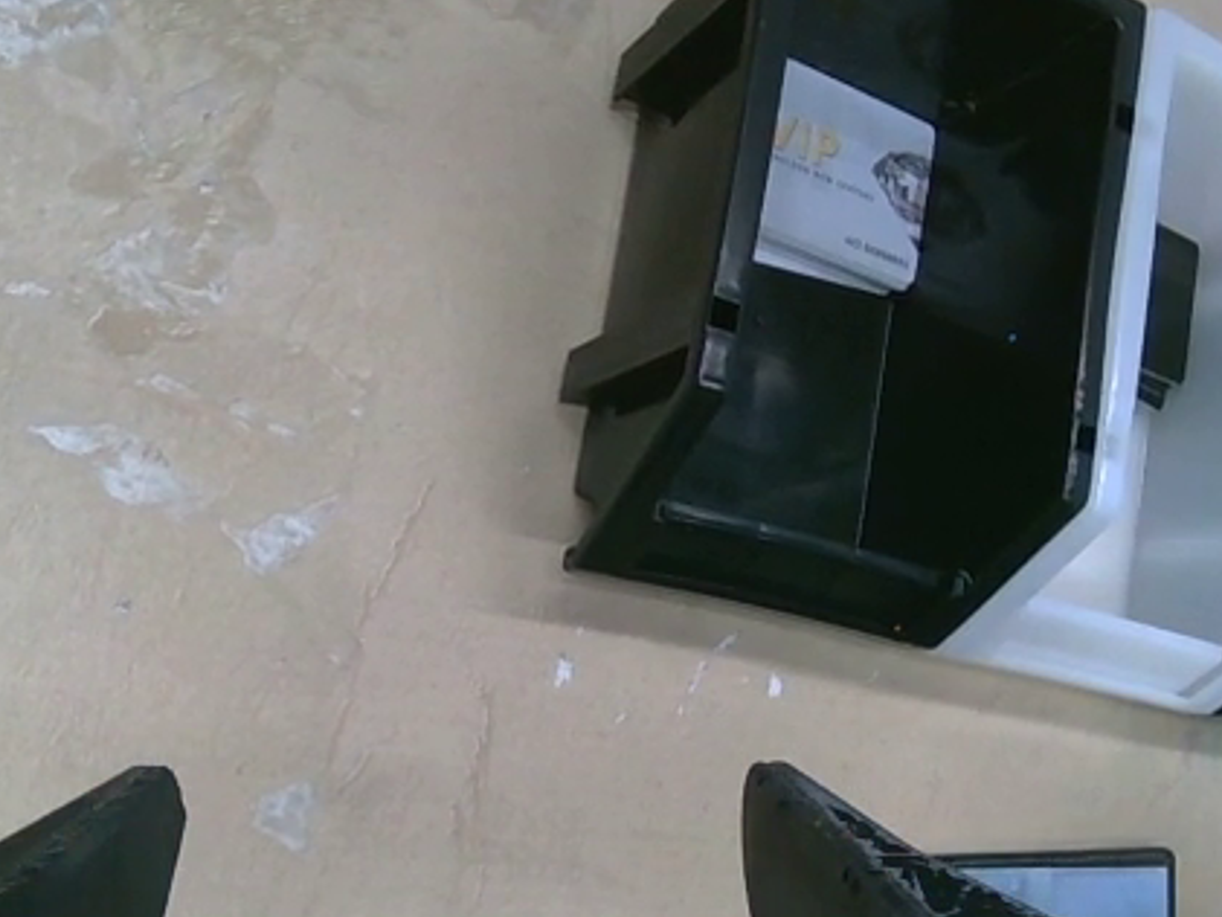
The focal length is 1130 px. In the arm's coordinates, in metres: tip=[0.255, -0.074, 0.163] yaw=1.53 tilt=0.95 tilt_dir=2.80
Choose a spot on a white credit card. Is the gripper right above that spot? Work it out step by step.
White credit card: pixel (849, 161)
Going straight down, the gripper lands at: (258, 730)
Error right in the image ≈ 0.174 m
Error up in the image ≈ 0.171 m
Image right, in the arm's axes = (cos(yaw), sin(yaw)) = (cos(1.53), sin(1.53)) = (0.041, 0.999)
Image up, in the arm's axes = (-sin(yaw), cos(yaw)) = (-0.999, 0.041)
Move = error right * image right + error up * image up = 0.174 * (0.041, 0.999) + 0.171 * (-0.999, 0.041) = (-0.164, 0.181) m
Goal = tip + move = (0.255, -0.074) + (-0.164, 0.181) = (0.091, 0.107) m
Distance to move = sqrt((-0.164)^2 + 0.181^2) = 0.244 m
Lined up (within 0.02 m)? 0.244 >= 0.02, so no
